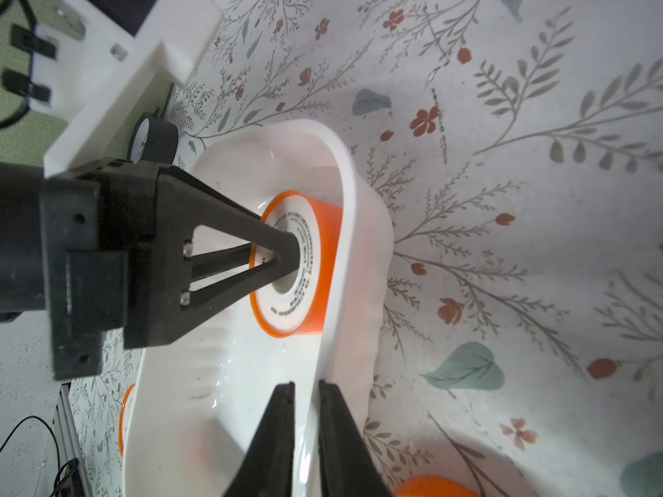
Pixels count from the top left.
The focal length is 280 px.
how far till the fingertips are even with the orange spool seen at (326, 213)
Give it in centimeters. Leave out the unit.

7.3

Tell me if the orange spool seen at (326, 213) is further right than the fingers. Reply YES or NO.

YES

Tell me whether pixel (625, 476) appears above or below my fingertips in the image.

below

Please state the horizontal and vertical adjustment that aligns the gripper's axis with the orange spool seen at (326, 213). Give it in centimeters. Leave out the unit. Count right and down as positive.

1.0, -3.6

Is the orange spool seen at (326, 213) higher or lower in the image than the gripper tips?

higher

